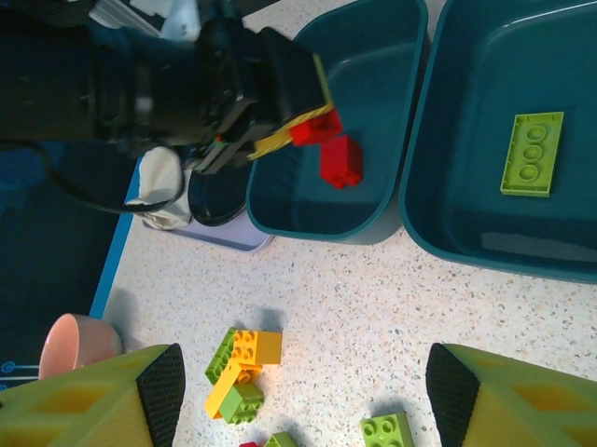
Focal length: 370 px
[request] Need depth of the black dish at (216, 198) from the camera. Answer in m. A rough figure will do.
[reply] Roughly 0.49 m from the viewpoint.
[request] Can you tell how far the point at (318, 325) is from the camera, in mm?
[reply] The point at (318, 325) sits about 359 mm away.
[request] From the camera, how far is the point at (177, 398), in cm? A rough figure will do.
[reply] That's 9 cm.
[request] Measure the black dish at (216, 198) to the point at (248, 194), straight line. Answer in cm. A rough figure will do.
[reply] Estimated: 13 cm.
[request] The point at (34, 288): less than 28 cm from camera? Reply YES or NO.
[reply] NO
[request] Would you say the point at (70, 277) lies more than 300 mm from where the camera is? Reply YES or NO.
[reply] YES
